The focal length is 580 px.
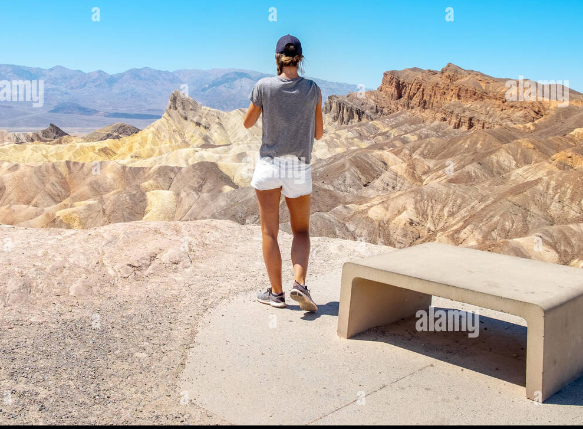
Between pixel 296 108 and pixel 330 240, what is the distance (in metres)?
3.91

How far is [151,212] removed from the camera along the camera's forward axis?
3359cm

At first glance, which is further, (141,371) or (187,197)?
(187,197)

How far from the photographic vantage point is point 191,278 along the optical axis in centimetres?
623

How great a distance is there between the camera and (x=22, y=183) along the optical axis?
39.5 meters

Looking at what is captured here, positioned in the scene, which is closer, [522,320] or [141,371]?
[141,371]

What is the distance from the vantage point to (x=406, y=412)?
349 centimetres

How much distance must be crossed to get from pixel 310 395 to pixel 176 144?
196 feet

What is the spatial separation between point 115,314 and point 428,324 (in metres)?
2.77

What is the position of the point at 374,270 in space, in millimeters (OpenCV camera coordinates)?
(610, 413, 4330)

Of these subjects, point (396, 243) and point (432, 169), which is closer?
point (396, 243)

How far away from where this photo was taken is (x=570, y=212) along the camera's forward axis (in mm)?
28842

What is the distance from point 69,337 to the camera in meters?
4.50

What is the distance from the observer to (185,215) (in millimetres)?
32784

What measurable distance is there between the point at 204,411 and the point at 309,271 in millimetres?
3385

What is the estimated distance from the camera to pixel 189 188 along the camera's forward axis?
3939 cm

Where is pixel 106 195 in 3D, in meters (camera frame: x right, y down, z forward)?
(-11.93, -1.26, 37.00)

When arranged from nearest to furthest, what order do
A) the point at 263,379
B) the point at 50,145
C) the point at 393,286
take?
the point at 263,379
the point at 393,286
the point at 50,145

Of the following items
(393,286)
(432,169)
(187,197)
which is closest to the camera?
(393,286)

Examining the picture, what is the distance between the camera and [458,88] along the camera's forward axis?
73905 mm

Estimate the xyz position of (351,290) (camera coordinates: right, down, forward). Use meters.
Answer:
(0.47, 0.59, 4.55)

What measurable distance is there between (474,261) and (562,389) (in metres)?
1.23
